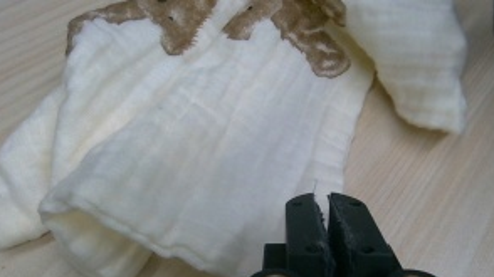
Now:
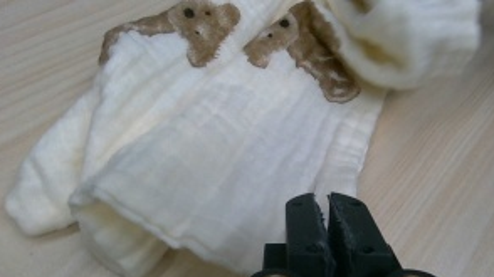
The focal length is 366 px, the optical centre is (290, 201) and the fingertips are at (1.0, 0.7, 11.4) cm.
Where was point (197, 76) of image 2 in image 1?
[174, 65]
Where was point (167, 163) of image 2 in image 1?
[148, 164]
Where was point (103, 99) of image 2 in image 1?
[68, 95]
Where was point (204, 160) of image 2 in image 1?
[185, 157]
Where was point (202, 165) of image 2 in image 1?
[184, 163]
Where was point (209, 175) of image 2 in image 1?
[192, 174]
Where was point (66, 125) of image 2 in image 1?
[32, 125]
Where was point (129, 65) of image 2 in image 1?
[95, 56]
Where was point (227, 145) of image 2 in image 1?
[209, 138]
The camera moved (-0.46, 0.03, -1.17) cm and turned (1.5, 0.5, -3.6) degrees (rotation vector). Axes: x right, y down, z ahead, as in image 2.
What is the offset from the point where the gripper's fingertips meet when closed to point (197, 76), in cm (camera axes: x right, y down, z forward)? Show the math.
Match in image 1: (174, 65)
Lens distortion: small
With the camera's turn undone = (174, 65) rotated by (-1.5, -0.5, 3.6) degrees = (180, 68)
Parallax in x = 180 - 197 = -17 px
Pixels from centre = 180 - 290 = -110 px
Depth = (focal length · move right - pixels from centre · move ahead) / parallax = (366 · (-0.46) - (-110) · (-1.17)) / (-17) = (-168.36 - 128.7) / (-17) = -297.06 / (-17) = 17.5 cm
Right of the camera = (x - centre x) · depth / focal length = (197 - 290) · 17.5 / 366 = -4.4 cm
Down from the camera = (y - centre y) · depth / focal length = (76 - 201) · 17.5 / 366 = -6.0 cm
Offset = (right, down, depth) - fingertips = (-4.4, -6.0, 17.5) - (1.0, 0.7, 11.4) = (-5.4, -6.7, 6.1) cm
If I closed now, would that point be between the fingertips? no
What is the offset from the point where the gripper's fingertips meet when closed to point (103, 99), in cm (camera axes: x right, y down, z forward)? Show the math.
Match in image 1: (68, 95)
Lens distortion: small
With the camera's turn undone = (68, 95) rotated by (-1.5, -0.5, 3.6) degrees = (72, 91)
Parallax in x = 72 - 103 = -31 px
Pixels from centre = 72 - 290 = -218 px
Depth = (focal length · move right - pixels from centre · move ahead) / parallax = (366 · (-0.46) - (-218) · (-1.17)) / (-31) = (-168.36 - 255.06) / (-31) = -423.42 / (-31) = 13.7 cm
Right of the camera = (x - centre x) · depth / focal length = (103 - 290) · 13.7 / 366 = -7.0 cm
Down from the camera = (y - centre y) · depth / focal length = (99 - 201) · 13.7 / 366 = -3.8 cm
Offset = (right, down, depth) - fingertips = (-7.0, -3.8, 13.7) - (1.0, 0.7, 11.4) = (-8.0, -4.5, 2.3) cm
If I closed now, would that point be between the fingertips? no
